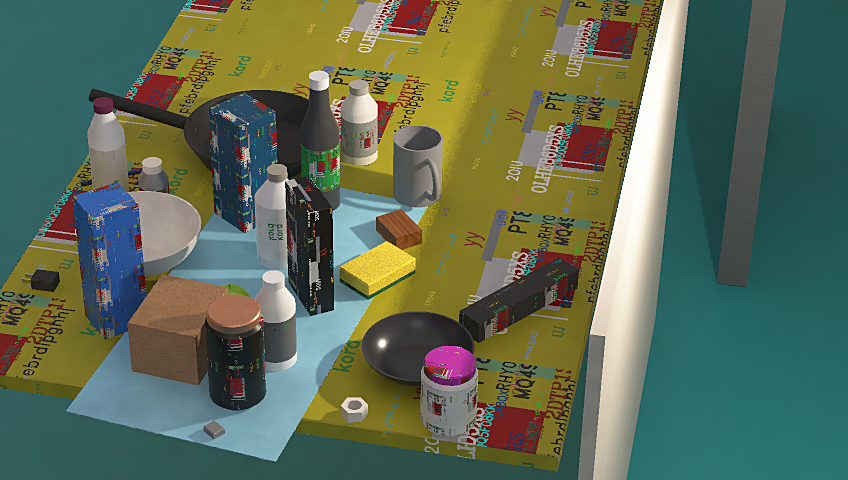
### What's the camera depth reading for the spot at (x=57, y=91)?
[1] 2.2 m
[2] 4.8 m
[3] 22.5 m
[4] 10.4 m
[2] 4.8 m

### The bowl at (x=409, y=343) is how far from the box at (x=310, y=245)?
[1] 0.2 m
[2] 0.4 m
[1] 0.2 m

### How far back from the lens is the bowl at (x=409, y=343)?
[1] 1.3 m
[2] 2.7 m
[2] 2.7 m

### Camera-to-box at (x=310, y=245) range?
[1] 12.0 m
[2] 4.5 m
[3] 2.7 m
[4] 7.3 m
[3] 2.7 m

### What's the depth of the block at (x=214, y=429) in this frame?
[1] 1.6 m
[2] 2.6 m
[3] 4.1 m
[2] 2.6 m

### Is the charger at (x=43, y=280) more than 1.2 m from where the picture was taken?
[1] No
[2] Yes
[2] Yes

### Could you estimate how far the spot at (x=70, y=160) is from the camera?
[1] 4.6 m
[2] 3.2 m
[1] 4.6 m

